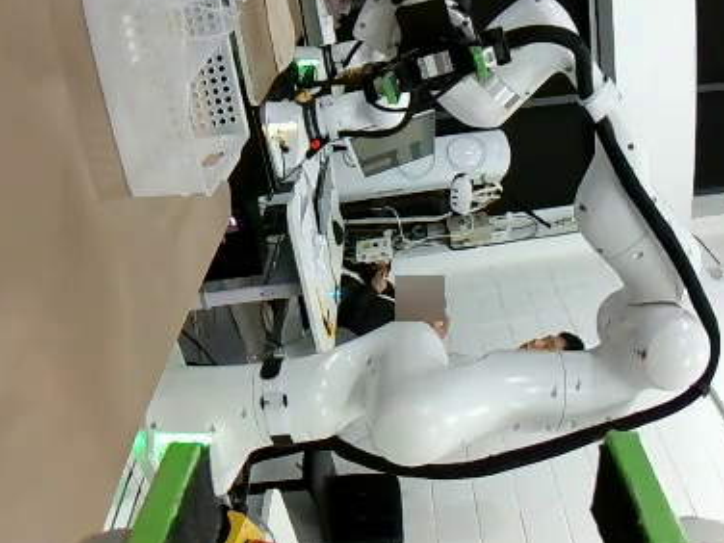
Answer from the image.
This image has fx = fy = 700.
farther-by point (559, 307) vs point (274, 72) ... 238 centimetres.
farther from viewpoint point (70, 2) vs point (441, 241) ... Point (441, 241).
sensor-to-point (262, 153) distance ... 185 centimetres.
